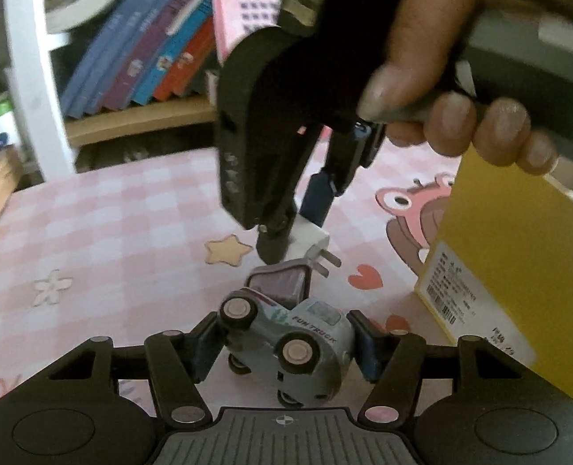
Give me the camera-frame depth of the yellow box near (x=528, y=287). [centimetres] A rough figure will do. 12 cm
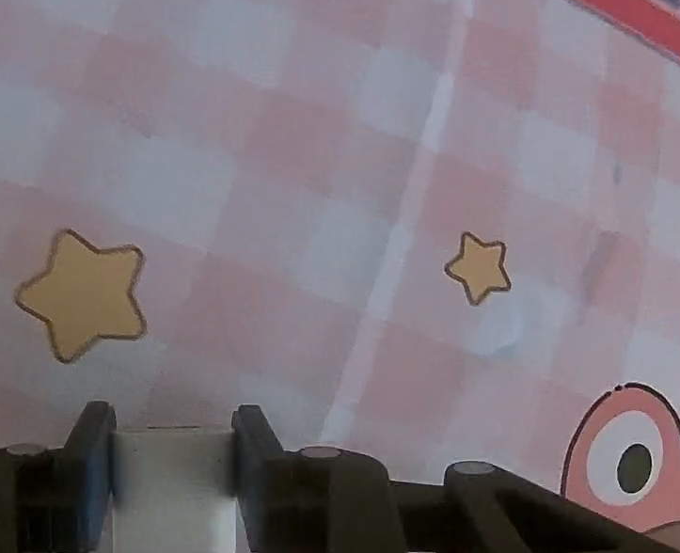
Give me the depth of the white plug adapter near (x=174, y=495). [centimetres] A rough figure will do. 12 cm
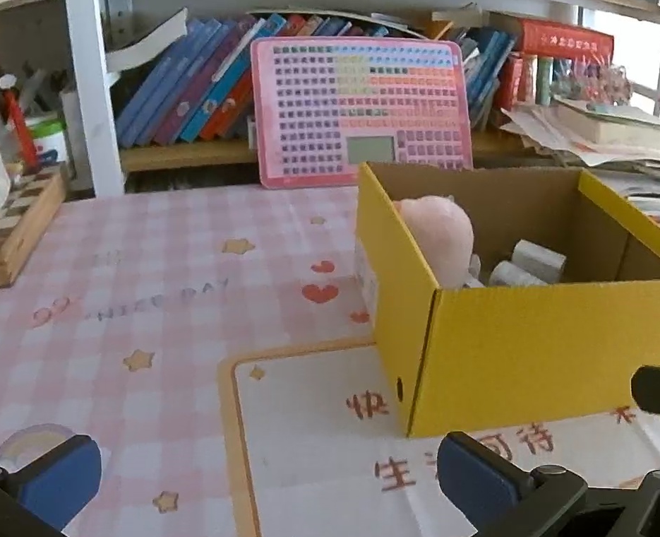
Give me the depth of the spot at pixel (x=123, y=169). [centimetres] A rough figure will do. 72 cm
